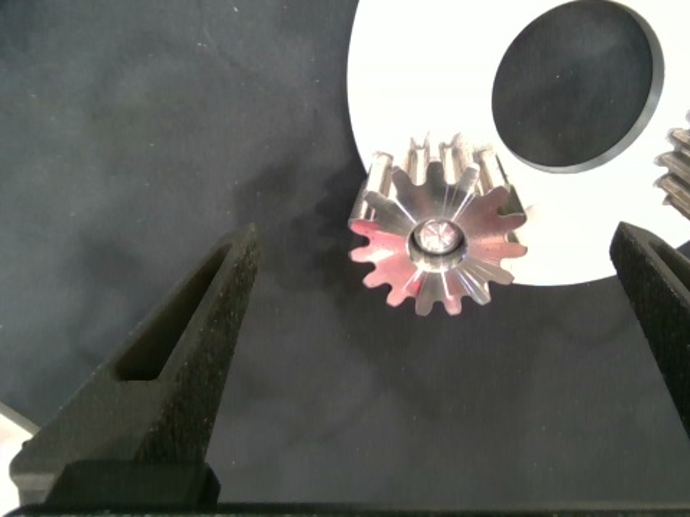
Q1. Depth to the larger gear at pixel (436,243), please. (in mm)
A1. 133

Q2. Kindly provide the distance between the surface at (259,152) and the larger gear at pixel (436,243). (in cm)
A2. 7.1

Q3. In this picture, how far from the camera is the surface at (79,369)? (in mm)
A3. 230

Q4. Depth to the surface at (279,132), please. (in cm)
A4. 15.9

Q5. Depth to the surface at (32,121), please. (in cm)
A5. 17.0

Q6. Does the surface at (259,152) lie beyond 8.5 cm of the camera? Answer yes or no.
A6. yes

